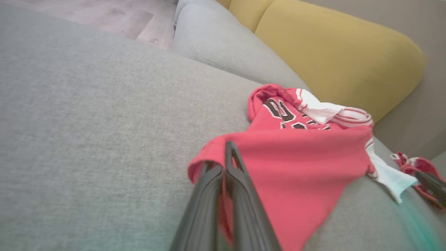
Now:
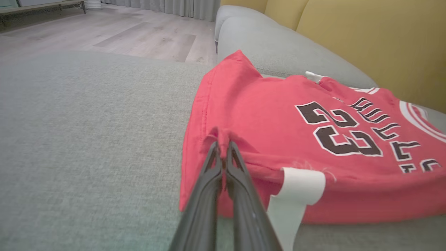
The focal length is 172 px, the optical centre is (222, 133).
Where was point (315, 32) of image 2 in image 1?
[270, 37]
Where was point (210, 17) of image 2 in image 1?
[173, 0]
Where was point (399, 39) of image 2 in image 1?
[333, 58]
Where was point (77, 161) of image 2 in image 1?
out of view
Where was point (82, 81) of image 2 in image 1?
out of view
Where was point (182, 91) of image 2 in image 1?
[106, 65]
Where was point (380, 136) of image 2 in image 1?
hidden
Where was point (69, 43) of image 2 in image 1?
out of view
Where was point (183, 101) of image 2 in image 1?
[103, 77]
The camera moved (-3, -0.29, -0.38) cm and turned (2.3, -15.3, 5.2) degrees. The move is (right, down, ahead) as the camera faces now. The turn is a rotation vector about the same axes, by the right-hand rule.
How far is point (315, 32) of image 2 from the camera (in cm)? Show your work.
In image 1: (270, 37)
Lens distortion: small
Without the rotation = (270, 37) rotated by (-2.3, 15.3, -5.2) degrees = (313, 29)
Shift in y = 29 − 32 = -3 px, too small to triangulate
Depth by eye ≈ 112.1 cm
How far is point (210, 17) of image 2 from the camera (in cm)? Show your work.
In image 1: (173, 0)
Lens distortion: small
Without the rotation = (173, 0) rotated by (-2.3, 15.3, -5.2) degrees = (210, 19)
Shift in y = 19 − 17 = 2 px, too small to triangulate
Depth by eye ≈ 289.5 cm
